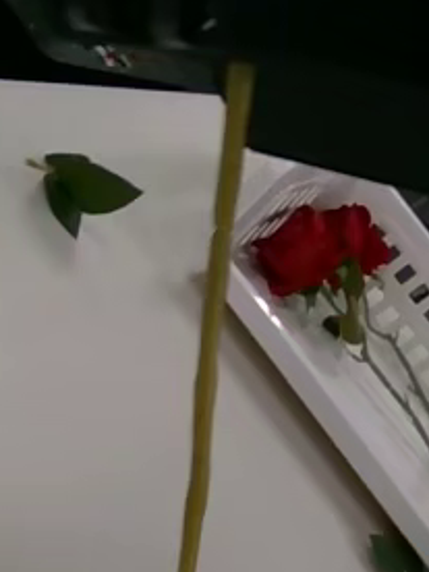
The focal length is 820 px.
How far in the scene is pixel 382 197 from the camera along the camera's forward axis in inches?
32.99

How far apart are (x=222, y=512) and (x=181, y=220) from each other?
0.991 ft

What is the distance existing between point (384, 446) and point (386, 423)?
0.111ft

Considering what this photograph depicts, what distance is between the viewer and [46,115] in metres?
0.678

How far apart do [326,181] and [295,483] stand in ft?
1.023

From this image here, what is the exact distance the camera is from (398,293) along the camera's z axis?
85.5cm

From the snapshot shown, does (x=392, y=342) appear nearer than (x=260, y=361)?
No

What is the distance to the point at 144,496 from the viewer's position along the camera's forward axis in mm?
473

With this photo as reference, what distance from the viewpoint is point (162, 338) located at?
592 millimetres

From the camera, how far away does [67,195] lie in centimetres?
59.7

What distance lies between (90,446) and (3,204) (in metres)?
0.189

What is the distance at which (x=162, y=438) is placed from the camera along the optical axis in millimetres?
519

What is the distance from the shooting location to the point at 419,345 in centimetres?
85.4

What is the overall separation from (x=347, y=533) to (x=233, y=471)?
120 mm

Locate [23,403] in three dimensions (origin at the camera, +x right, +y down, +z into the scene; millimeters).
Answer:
(-108, 66, 450)

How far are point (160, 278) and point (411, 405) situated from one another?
0.315 m

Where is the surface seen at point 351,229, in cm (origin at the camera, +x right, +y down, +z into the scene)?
(12.6, -5.1, 77.8)

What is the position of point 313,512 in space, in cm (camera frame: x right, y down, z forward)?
(7.4, 16.9, 59.3)

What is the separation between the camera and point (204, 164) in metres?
0.853
